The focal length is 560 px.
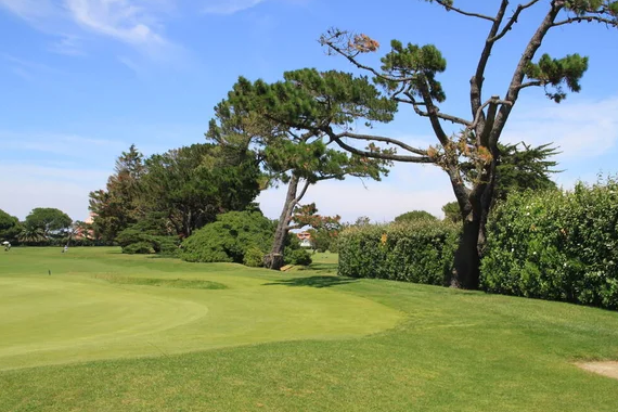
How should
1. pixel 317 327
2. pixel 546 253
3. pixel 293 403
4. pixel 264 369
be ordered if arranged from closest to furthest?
1. pixel 293 403
2. pixel 264 369
3. pixel 317 327
4. pixel 546 253

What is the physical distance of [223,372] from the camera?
658 cm

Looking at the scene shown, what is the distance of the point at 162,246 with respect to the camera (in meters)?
44.1

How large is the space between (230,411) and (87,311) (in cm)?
766

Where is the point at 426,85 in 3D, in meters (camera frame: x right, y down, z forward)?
(3.96, -4.07, 18.84)

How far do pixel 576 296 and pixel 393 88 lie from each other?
904cm

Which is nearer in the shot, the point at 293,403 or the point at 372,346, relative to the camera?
the point at 293,403

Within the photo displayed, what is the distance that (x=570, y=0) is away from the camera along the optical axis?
16104 mm

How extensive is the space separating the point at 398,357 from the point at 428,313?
5.12 meters

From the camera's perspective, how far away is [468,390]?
6652 millimetres

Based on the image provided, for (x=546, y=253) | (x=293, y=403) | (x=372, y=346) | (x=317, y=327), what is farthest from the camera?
(x=546, y=253)

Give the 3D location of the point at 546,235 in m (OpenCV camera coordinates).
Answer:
(6.15, 0.77, 14.46)

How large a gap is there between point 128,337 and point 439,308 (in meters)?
7.65

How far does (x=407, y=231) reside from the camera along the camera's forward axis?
22178 mm

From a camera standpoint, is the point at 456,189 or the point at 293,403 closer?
the point at 293,403

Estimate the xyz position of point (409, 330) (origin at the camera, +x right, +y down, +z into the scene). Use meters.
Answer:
(1.89, 2.34, 10.53)

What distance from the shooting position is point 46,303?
1337 cm

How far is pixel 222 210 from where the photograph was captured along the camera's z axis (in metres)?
45.6

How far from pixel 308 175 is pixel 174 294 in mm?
7175

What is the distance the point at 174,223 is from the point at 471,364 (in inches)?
1721

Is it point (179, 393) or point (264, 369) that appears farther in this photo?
point (264, 369)

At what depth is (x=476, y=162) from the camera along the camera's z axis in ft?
54.1

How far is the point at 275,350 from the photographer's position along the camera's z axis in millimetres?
7886
